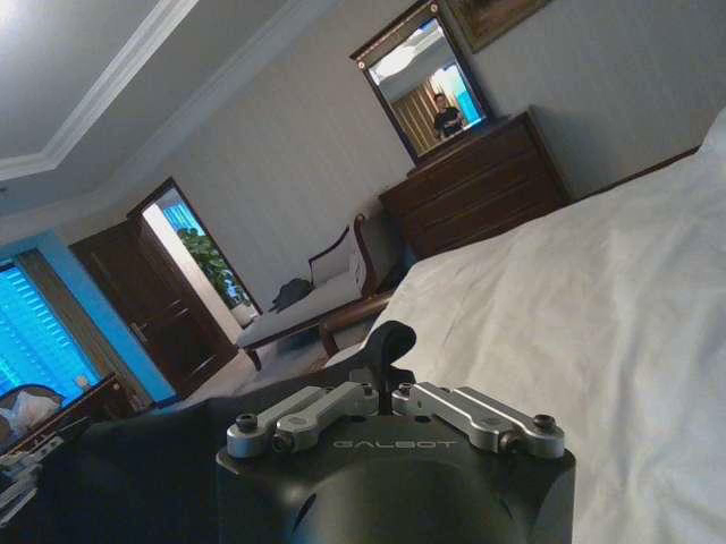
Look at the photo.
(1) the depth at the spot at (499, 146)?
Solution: 2.85 meters
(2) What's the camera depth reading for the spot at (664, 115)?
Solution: 2.87 meters
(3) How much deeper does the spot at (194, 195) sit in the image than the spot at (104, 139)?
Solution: 0.86 meters
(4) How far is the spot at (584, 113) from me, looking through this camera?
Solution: 3.03 meters
